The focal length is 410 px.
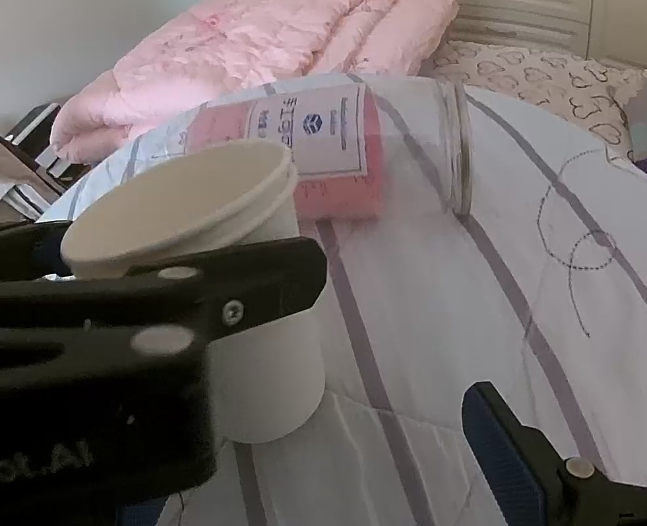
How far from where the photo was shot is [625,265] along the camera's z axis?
15.2 cm

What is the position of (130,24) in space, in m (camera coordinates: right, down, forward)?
(-1.262, -1.573, 2.117)

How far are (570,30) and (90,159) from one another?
1.81m

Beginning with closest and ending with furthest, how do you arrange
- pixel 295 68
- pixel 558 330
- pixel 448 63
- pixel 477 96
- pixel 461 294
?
pixel 558 330
pixel 461 294
pixel 477 96
pixel 295 68
pixel 448 63

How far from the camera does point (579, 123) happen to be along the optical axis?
81.3 cm

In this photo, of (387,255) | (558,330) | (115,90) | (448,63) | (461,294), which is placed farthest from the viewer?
(448,63)

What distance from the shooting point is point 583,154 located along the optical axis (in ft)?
0.65

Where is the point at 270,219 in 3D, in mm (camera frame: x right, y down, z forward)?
(-13, -10, 97)

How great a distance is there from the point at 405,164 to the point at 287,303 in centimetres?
10.2

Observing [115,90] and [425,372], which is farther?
[115,90]

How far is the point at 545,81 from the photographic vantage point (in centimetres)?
95.4

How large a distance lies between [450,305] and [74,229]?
142mm

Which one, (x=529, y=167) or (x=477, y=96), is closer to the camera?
(x=529, y=167)

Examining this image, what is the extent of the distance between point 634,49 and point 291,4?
1346 millimetres

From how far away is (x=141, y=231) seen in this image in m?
0.09

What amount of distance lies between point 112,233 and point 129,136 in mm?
959

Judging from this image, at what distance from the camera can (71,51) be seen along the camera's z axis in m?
1.90

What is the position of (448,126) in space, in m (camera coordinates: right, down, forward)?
(0.050, -0.056, 0.153)

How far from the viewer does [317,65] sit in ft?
2.56

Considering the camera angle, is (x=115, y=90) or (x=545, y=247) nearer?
(x=545, y=247)

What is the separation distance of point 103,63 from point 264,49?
2.00 meters

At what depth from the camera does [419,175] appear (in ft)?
0.57

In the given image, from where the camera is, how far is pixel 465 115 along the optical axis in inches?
5.83
